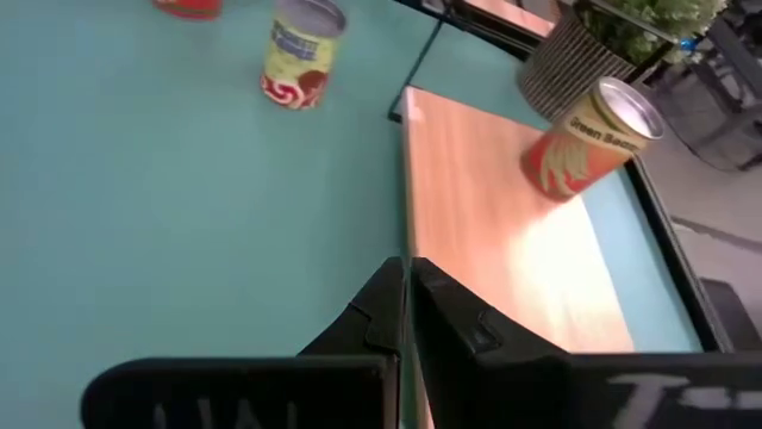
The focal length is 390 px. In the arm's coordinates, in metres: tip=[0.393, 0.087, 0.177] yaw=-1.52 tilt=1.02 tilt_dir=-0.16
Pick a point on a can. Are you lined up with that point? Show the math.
Can: pixel (610, 124)
Going straight down, the gripper lands at: (303, 397)
Offset right in the picture ≈ 0.195 m
Offset up in the picture ≈ 0.184 m
Picture right, in the arm's axes = (cos(yaw), sin(yaw)) = (cos(-1.52), sin(-1.52)) = (0.051, -0.999)
Picture up, in the arm's axes = (-sin(yaw), cos(yaw)) = (0.999, 0.051)
Move = offset right * picture right + offset up * picture up = 0.195 * (0.051, -0.999) + 0.184 * (0.999, 0.051) = (0.194, -0.185) m
Goal = tip + move = (0.393, 0.087) + (0.194, -0.185) = (0.587, -0.098) m
Length of the move = sqrt(0.194^2 + (-0.185)^2) = 0.268 m
Lined up (within 0.02 m)? 0.268 >= 0.02, so no
